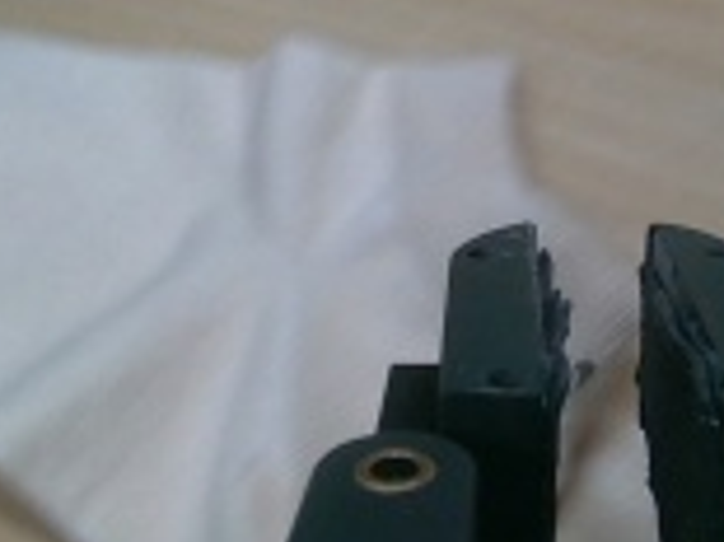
[request] Report the depth value at the spot at (109,105).
[reply] 7.2 inches
[request] Can you tell how far the spot at (628,502) is from the camera?
[reply] 4.5 inches
[request] Tell me how far into the scene the spot at (455,35) sits, measured from the camera.
[reply] 6.6 inches
[request] what is distance of the spot at (548,179) to the camera
[reply] 5.8 inches
[request] Which is further off, the spot at (30,44) or the spot at (7,441)?
[reply] The spot at (30,44)
[request] Work out how far the spot at (455,35) is from the spot at (7,441).
[reply] 3.6 inches
[request] distance the spot at (329,123) and the spot at (548,179)
[reply] 1.5 inches
